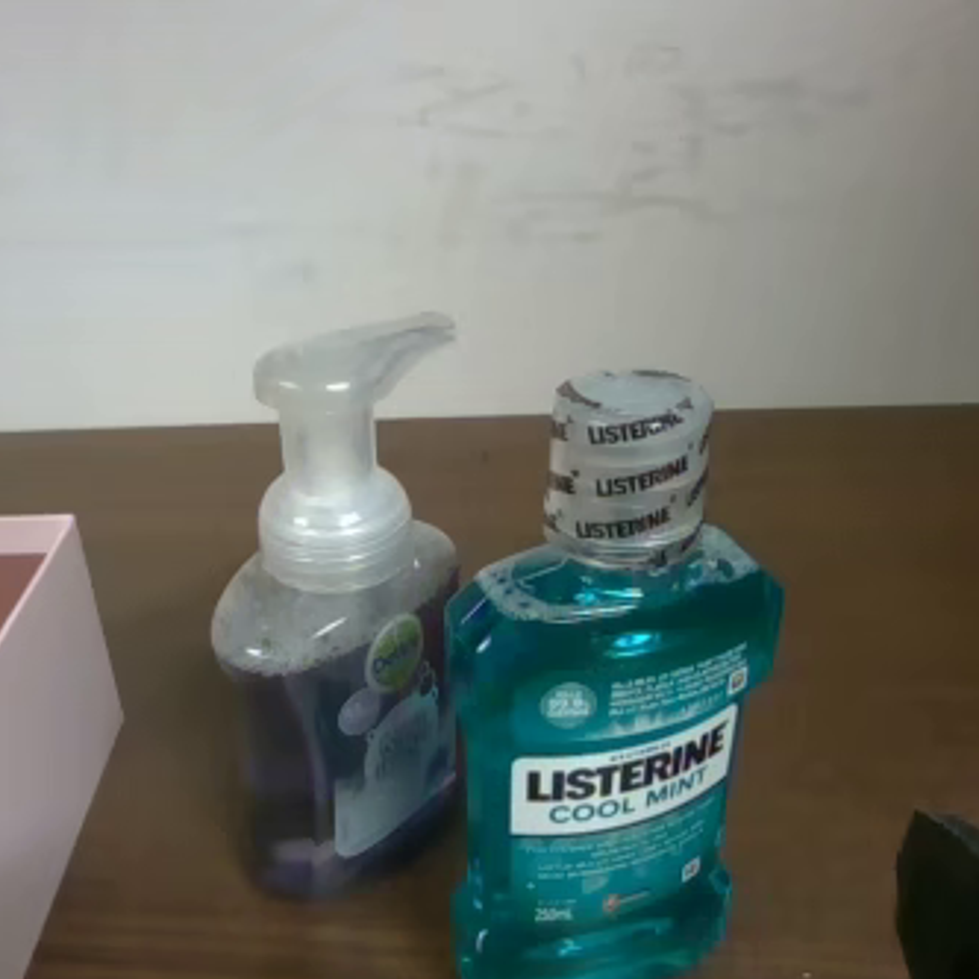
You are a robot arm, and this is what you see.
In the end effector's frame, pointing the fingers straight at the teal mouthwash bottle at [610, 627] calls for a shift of 4.6 cm to the right and 3.1 cm down.
